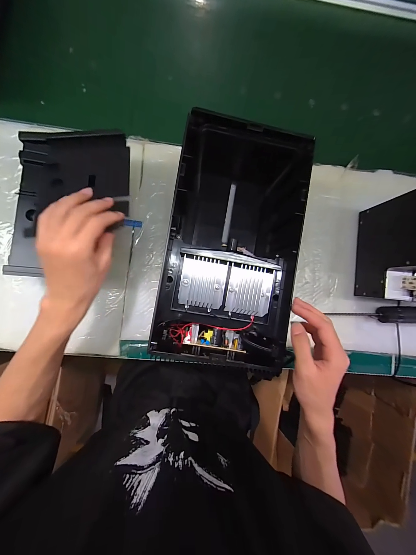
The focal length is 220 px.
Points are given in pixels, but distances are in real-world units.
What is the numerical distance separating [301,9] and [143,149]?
464 mm

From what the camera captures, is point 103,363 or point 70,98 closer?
point 70,98

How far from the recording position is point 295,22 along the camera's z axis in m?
0.485

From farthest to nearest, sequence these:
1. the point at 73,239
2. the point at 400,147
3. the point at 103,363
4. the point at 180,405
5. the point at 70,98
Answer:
the point at 103,363 → the point at 400,147 → the point at 70,98 → the point at 180,405 → the point at 73,239

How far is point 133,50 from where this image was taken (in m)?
0.457

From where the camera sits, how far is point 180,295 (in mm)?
342

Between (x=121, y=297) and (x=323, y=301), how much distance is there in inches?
16.28

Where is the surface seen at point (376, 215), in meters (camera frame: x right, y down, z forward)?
(0.324, -0.120, 0.424)

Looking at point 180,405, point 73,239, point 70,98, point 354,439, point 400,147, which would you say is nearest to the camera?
point 73,239

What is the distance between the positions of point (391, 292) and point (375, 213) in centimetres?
15.5

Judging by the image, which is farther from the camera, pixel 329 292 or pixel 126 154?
pixel 329 292

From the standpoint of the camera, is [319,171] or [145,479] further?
[319,171]

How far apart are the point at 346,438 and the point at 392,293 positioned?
1.107m

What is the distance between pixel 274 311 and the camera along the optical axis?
353 millimetres

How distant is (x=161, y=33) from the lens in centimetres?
45.5

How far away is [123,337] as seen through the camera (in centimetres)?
42.7

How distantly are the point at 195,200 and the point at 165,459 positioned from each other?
1.288 ft

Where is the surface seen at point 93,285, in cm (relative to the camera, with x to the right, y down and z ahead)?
(-14.1, 1.0, 27.0)

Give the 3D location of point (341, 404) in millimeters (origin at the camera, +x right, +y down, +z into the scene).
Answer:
(699, 667, 1151)

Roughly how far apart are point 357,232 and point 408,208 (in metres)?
0.112

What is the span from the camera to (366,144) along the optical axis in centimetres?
56.2

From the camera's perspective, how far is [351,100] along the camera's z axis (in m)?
0.497

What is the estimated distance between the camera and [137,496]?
0.723 feet
